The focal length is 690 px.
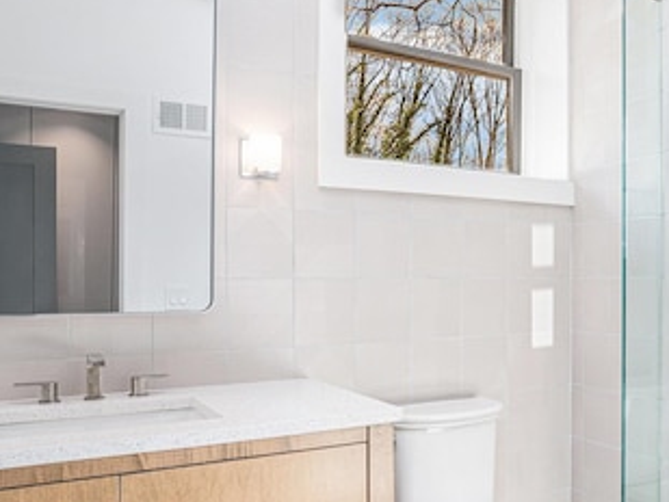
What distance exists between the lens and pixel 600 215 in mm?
2400

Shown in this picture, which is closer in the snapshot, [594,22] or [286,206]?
[286,206]

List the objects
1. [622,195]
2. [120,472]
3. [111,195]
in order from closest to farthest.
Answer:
[120,472] < [111,195] < [622,195]

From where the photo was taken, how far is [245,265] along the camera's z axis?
2.02 m

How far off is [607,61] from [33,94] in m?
1.85

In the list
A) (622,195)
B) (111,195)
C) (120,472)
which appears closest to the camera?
(120,472)

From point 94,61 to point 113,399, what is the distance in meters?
0.87

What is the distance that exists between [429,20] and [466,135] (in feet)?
1.55

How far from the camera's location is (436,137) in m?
2.68

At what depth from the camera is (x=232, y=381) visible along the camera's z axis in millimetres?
1989

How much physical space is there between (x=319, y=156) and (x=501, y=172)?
862mm

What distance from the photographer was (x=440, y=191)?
2274mm

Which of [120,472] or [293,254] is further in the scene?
[293,254]

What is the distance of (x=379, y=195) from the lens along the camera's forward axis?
221 cm

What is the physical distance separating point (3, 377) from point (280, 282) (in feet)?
2.43

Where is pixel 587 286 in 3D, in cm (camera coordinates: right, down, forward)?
(94, 13, 245)

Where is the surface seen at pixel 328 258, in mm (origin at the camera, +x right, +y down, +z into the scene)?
(-12, 25, 2128)

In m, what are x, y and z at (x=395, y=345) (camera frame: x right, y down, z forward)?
(0.20, 0.31, 2.22)

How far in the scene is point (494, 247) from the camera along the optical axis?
2386 millimetres

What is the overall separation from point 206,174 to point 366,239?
536 mm

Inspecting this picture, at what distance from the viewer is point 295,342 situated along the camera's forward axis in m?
2.07

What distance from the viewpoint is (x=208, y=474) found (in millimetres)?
1418

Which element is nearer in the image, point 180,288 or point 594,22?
point 180,288
